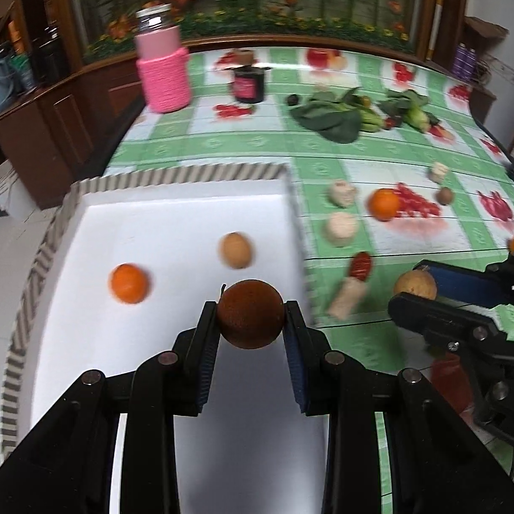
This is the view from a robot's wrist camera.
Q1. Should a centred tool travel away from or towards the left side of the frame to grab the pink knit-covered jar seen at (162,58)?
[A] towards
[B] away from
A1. [A]

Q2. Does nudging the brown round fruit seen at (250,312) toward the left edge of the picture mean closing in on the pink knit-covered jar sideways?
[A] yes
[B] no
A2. [A]

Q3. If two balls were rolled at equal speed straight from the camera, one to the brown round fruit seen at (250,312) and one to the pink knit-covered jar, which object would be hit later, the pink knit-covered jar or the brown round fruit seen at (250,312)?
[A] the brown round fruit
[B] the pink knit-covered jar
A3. [B]

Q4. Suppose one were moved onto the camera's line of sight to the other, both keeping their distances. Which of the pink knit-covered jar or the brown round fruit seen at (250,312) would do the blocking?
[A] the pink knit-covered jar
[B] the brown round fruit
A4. [B]

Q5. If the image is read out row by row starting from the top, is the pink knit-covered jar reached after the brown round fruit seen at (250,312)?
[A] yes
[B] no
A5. [B]

